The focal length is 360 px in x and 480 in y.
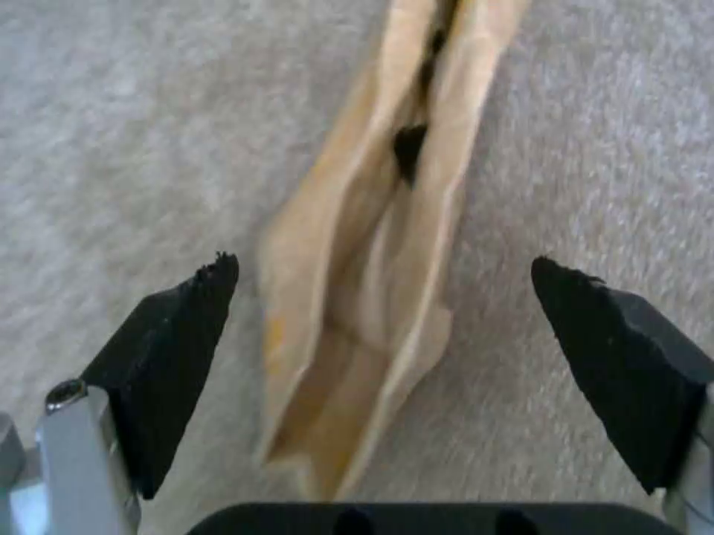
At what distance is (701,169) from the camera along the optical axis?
0.534ft

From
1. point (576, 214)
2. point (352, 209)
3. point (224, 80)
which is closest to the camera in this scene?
point (352, 209)

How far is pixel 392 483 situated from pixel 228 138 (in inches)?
5.79

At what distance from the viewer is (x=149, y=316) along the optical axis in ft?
0.29

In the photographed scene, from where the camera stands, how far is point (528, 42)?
0.607 ft

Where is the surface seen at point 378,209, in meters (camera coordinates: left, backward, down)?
(-0.008, -0.141, -0.017)

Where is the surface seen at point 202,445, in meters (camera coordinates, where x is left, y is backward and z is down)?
(0.066, -0.153, 0.057)

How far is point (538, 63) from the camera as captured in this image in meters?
0.18

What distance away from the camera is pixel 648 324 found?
0.09 m

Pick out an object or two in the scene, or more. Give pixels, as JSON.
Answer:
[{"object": "paper", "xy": [372, 282]}]

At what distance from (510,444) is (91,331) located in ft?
0.63

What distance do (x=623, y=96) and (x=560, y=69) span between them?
0.101 ft

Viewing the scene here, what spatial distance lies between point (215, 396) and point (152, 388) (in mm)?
85

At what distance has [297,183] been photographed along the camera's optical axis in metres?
0.18

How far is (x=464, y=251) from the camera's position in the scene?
16.3 centimetres

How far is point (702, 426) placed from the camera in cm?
7.0

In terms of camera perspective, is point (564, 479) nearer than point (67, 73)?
Yes

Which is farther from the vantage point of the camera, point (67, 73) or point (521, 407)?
point (67, 73)
